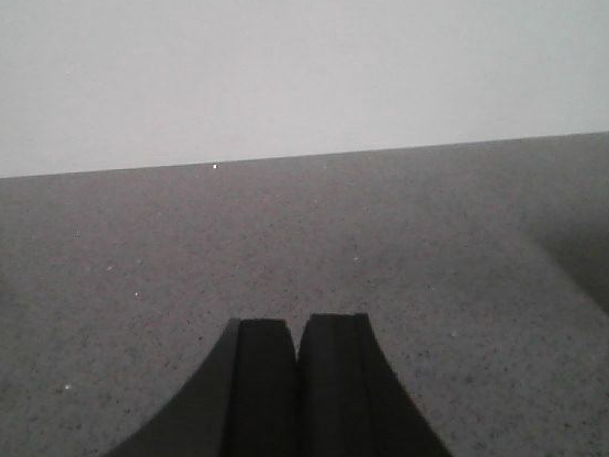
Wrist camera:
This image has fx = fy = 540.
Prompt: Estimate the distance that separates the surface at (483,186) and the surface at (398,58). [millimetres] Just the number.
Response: 195

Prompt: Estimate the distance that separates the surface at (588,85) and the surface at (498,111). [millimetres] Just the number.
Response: 102

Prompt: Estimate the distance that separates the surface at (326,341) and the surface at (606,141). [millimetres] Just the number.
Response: 614

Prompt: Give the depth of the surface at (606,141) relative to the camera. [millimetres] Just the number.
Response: 607

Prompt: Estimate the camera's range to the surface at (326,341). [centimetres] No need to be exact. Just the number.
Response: 10

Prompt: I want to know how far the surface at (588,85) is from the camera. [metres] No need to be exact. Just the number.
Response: 0.63

